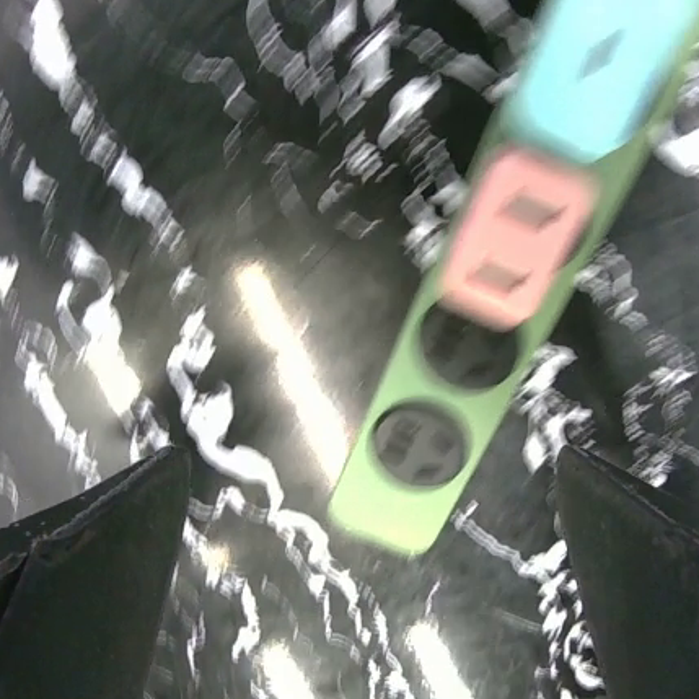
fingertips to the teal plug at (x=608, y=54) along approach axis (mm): 65
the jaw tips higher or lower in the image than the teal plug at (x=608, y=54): lower
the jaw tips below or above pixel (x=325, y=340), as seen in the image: below
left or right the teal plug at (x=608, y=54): right
